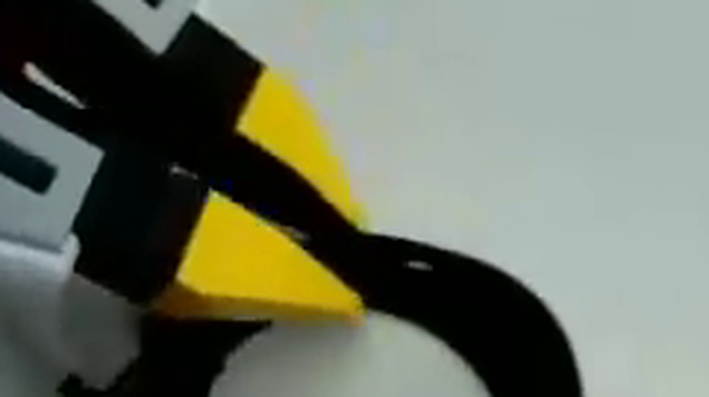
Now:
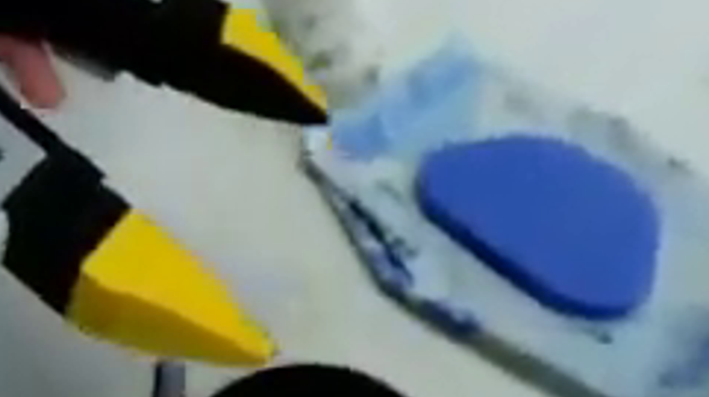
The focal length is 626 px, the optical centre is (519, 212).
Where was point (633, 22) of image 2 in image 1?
out of view
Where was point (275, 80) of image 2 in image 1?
moved
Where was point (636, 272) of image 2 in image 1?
out of view
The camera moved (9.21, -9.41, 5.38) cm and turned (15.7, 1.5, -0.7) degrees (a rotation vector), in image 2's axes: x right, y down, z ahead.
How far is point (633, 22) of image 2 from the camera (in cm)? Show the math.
Same point in image 1: out of view, so can't triangulate
Depth ≈ 41.5 cm
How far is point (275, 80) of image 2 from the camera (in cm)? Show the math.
Same point in image 1: it moved, so can't triangulate
Depth ≈ 16.8 cm
